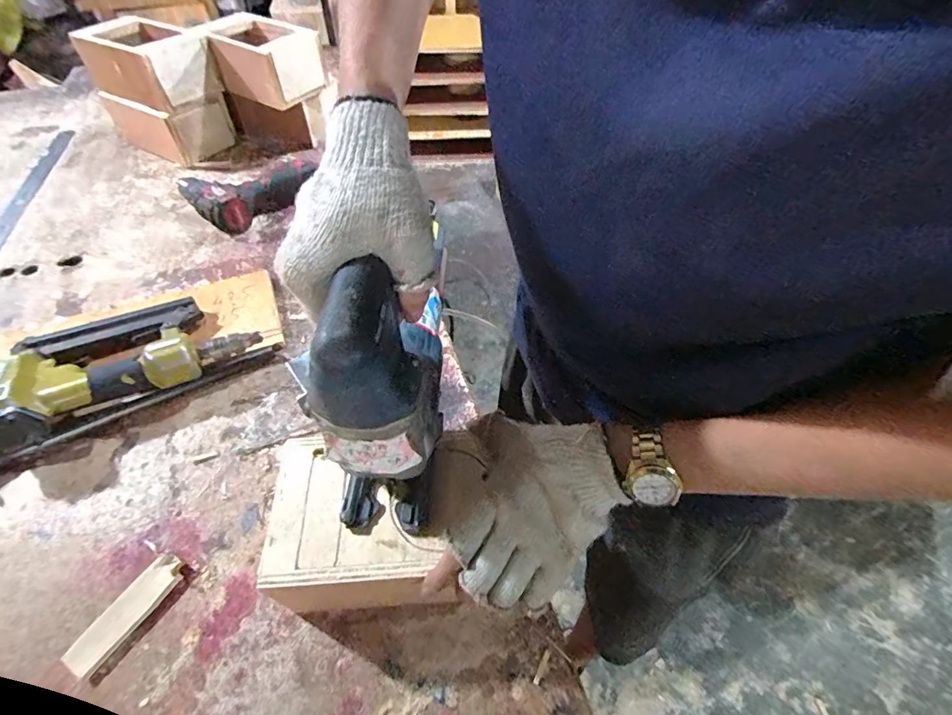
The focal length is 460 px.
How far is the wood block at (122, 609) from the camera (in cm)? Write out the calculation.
Edges: (179, 558), (70, 672)
Physical size: about 13.3 cm
Apparent size = sqrt((179 - 70)^2 + (672 - 558)^2) = 158 px
Depth = focal length * physical size / apparent size = 460 * 13.3 / 158 = 38.7 cm
